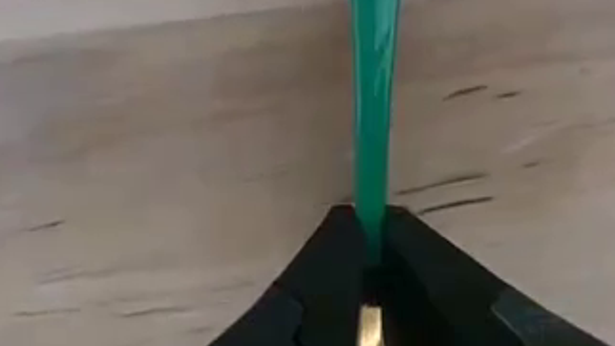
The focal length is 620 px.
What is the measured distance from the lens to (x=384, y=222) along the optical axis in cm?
9.8

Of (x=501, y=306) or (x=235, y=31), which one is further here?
(x=235, y=31)

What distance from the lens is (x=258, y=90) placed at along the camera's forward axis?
0.11 m

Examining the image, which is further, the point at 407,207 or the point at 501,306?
the point at 407,207

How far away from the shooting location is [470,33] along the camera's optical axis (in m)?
0.10

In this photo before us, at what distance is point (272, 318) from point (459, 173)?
56mm

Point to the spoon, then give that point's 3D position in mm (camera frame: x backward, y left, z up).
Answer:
(373, 2), at (-100, -11, 28)

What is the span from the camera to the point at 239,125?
10.8 cm

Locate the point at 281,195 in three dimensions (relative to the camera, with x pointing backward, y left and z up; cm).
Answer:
(-11.1, 0.5, -0.4)

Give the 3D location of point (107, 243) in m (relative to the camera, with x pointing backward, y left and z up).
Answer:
(-0.111, 0.036, -0.012)

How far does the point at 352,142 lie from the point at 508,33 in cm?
3.3

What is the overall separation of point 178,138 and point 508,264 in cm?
6.4

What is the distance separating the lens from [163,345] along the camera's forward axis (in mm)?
116

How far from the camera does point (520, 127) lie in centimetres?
10.9

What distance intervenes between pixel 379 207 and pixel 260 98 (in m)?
0.03

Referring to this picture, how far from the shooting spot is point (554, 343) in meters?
0.06

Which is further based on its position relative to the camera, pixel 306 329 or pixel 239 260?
pixel 239 260

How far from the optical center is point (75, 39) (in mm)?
103
